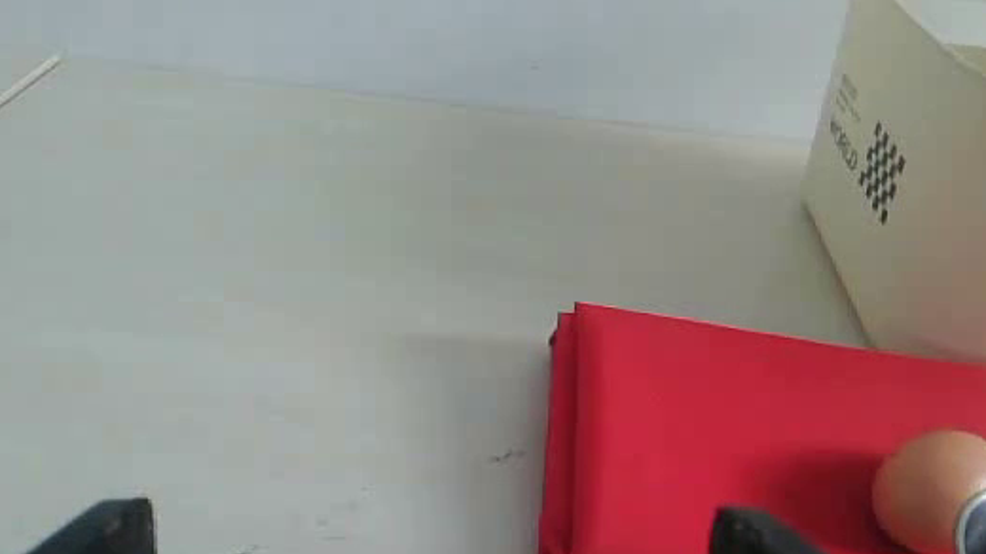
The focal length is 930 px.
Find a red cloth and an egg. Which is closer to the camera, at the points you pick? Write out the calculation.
Red cloth: at (677, 418), depth ≈ 36.3 cm
Egg: at (926, 480), depth ≈ 32.0 cm
Comparison: 32.0 < 36.3
Closer: egg
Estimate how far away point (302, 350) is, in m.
0.437
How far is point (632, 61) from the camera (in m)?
0.649
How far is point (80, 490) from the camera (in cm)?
35.9
